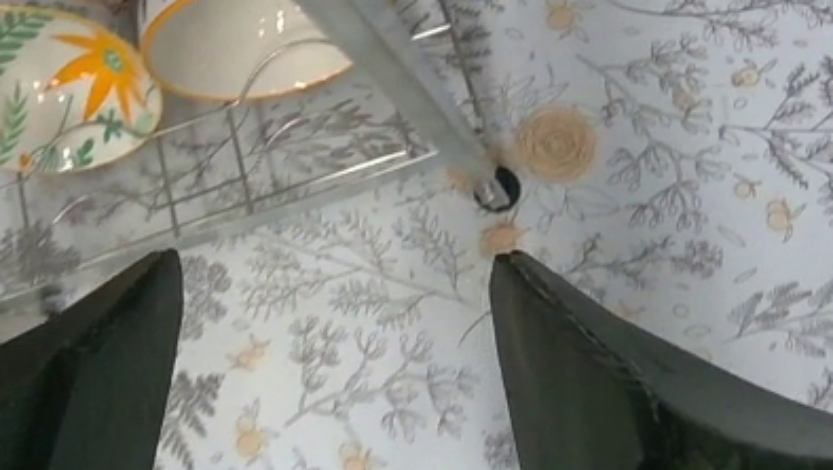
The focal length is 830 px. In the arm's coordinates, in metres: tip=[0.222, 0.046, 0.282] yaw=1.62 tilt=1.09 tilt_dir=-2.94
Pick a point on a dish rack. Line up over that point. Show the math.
Dish rack: at (220, 170)
Going straight down, the gripper lands at: (494, 305)
Offset right in the picture ~ -0.149 m
Offset up in the picture ~ 0.074 m
Picture right, in the arm's axes = (cos(yaw), sin(yaw)) = (cos(1.62), sin(1.62)) = (-0.049, 0.999)
Picture up, in the arm's axes = (-sin(yaw), cos(yaw)) = (-0.999, -0.049)
Move = offset right * picture right + offset up * picture up = -0.149 * (-0.049, 0.999) + 0.074 * (-0.999, -0.049) = (-0.067, -0.152) m
New position = tip + move = (0.222, 0.046) + (-0.067, -0.152) = (0.155, -0.106) m
Distance to move = sqrt((-0.067)**2 + (-0.152)**2) = 0.166 m
Already lined up (within 0.02 m)? 0.166 >= 0.02, so no
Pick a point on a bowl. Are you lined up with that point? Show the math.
Bowl: at (227, 37)
Going straight down, the gripper lands at: (494, 305)
Offset right in the picture ~ -0.103 m
Offset up in the picture ~ 0.115 m
Picture right, in the arm's axes = (cos(yaw), sin(yaw)) = (cos(1.62), sin(1.62)) = (-0.049, 0.999)
Picture up, in the arm's axes = (-sin(yaw), cos(yaw)) = (-0.999, -0.049)
Move = offset right * picture right + offset up * picture up = -0.103 * (-0.049, 0.999) + 0.115 * (-0.999, -0.049) = (-0.110, -0.109) m
New position = tip + move = (0.222, 0.046) + (-0.110, -0.109) = (0.112, -0.063) m
Distance to move = sqrt((-0.110)**2 + (-0.109)**2) = 0.155 m
Lined up (within 0.02 m)? 0.155 >= 0.02, so no
